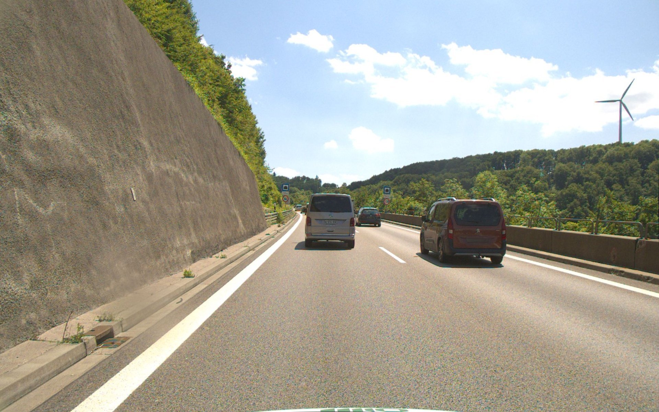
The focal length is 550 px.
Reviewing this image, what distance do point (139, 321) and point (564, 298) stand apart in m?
7.14

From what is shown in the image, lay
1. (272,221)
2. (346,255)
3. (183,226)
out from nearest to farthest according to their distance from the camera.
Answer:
(183,226) → (346,255) → (272,221)

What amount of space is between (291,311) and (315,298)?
1.26m

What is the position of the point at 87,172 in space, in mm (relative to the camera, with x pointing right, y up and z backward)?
(-3608, 416, -8089)

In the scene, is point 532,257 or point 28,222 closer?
point 28,222

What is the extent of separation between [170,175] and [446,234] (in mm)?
7439

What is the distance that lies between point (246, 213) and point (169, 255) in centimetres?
1295

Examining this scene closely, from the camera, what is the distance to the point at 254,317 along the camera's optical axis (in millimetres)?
7481

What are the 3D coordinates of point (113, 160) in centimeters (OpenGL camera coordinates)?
(-372, 67, -928)

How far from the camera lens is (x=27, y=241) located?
6.02 m

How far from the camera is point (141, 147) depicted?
1110 cm

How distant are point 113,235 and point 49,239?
2017 millimetres

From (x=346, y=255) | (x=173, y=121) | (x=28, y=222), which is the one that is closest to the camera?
(x=28, y=222)

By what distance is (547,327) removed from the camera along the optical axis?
7257mm

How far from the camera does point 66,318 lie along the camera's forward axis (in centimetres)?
635

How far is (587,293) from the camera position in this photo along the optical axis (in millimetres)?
10449

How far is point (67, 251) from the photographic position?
684 centimetres

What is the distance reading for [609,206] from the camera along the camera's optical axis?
28623mm

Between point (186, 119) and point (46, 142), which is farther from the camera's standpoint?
point (186, 119)

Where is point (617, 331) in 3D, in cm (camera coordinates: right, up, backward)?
(361, -157, -708)

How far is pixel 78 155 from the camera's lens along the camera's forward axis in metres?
7.94

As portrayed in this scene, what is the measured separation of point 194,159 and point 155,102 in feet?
9.54

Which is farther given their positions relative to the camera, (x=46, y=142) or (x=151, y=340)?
(x=46, y=142)
